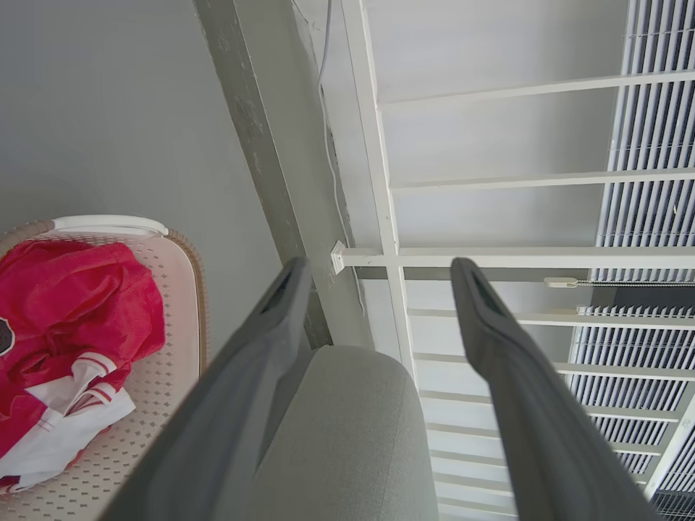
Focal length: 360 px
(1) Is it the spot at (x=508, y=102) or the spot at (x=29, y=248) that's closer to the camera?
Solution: spot at (x=29, y=248)
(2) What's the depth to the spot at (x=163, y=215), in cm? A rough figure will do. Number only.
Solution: 55
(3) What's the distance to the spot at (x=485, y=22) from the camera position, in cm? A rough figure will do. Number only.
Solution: 79
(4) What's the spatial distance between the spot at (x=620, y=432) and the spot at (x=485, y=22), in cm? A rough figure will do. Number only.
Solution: 129
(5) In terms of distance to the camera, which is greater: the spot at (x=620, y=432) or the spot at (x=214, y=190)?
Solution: spot at (x=620, y=432)
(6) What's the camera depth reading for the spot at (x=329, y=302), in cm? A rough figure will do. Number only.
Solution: 98
